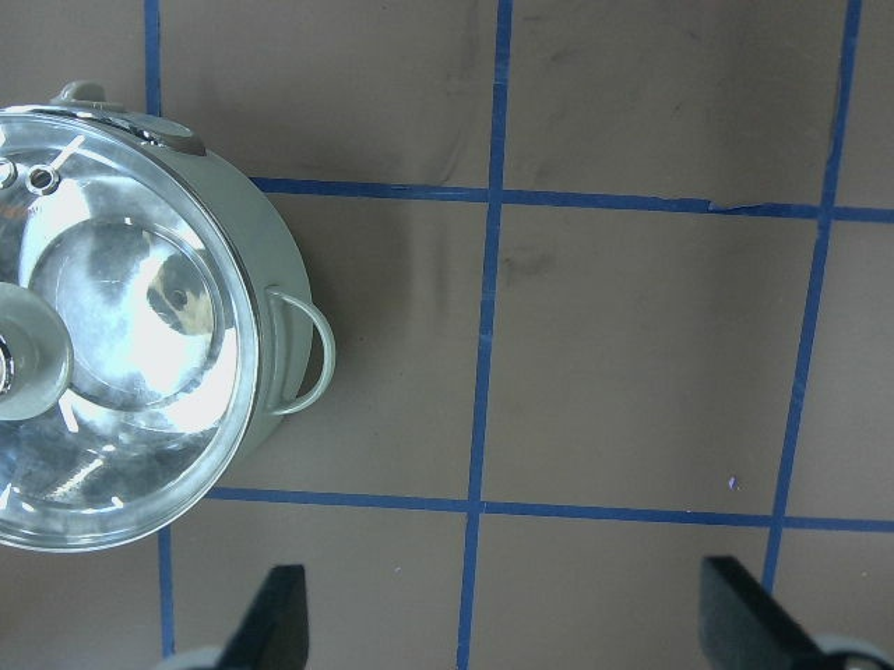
Input: In the eye-in-hand camera, how far vertically is the lid @ column 122, row 285 from the gripper's approach line (cm)? Roughly is fine.
Output: Should be 7 cm up.
Input: Which side of the fingers is the lid @ column 122, row 285 on, and how far over (cm)? Roughly is fine.
Output: 21 cm to the left to line up with the lid @ column 122, row 285.
